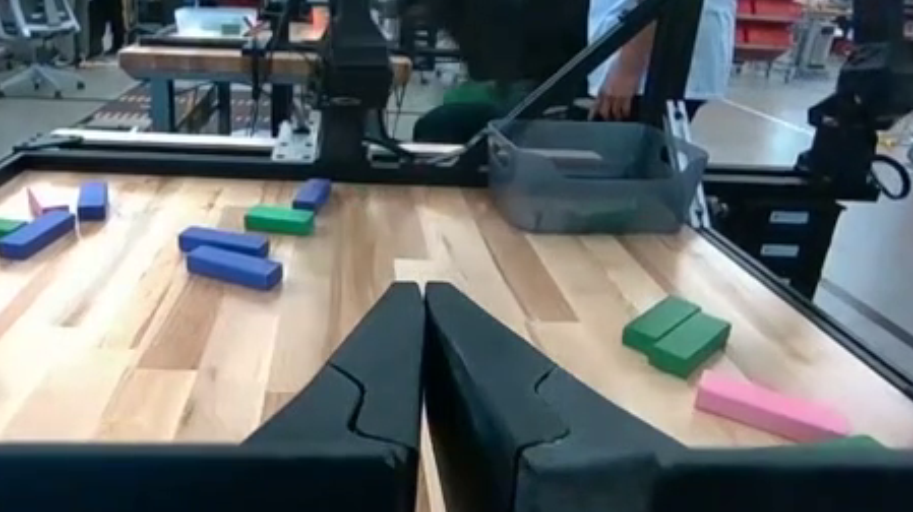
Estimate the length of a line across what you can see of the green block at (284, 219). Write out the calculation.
Physical size ≈ 6.5 cm
Opposite edges: (247, 216), (313, 223)
Size in the image = sqrt((313 - 247)^2 + (223 - 216)^2) = 66 px
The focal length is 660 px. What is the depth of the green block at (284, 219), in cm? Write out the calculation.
Distance from the camera = focal length * physical size / size in the image = 660 * 6.5 / 66 = 65.0 cm
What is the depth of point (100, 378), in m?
0.396
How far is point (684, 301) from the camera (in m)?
0.496
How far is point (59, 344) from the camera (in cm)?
42.9
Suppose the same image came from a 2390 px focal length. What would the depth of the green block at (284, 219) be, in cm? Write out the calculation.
Distance from the camera = focal length * physical size / size in the image = 2390 * 6.5 / 66 = 235.4 cm
